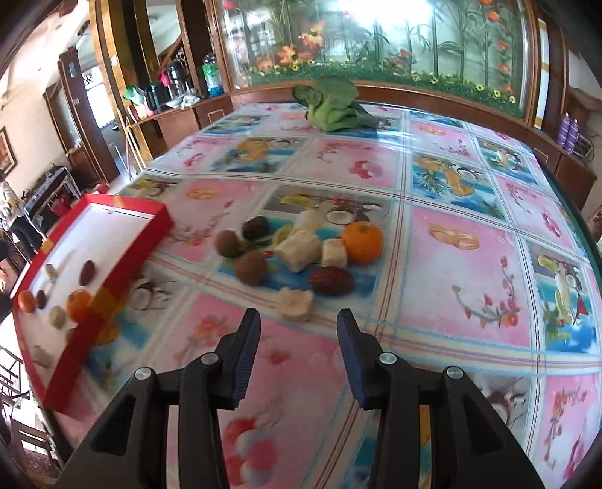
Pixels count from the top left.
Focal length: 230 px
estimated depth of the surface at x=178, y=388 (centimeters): 6.1
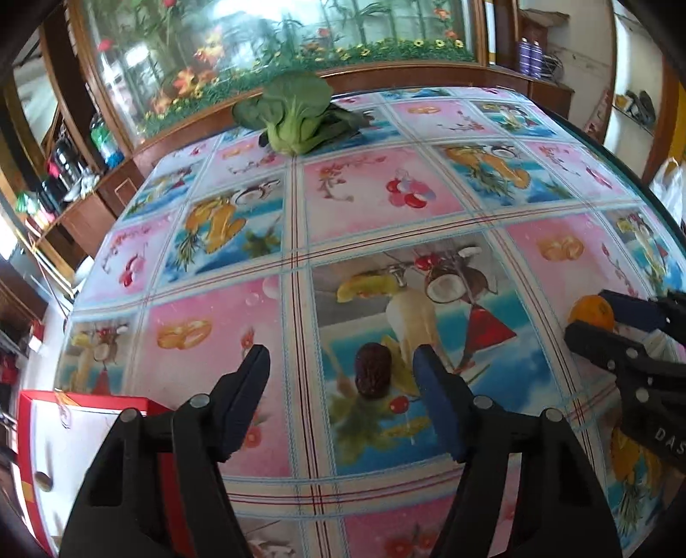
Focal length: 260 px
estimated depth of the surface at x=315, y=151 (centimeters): 28.1
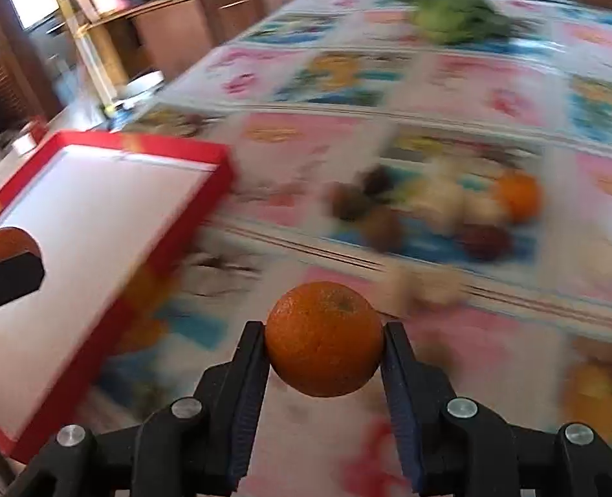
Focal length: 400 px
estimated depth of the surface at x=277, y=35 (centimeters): 50.4
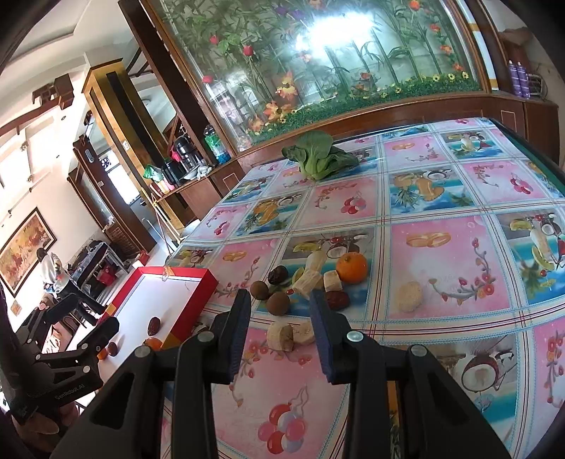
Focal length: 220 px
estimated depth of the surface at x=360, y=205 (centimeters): 30.2
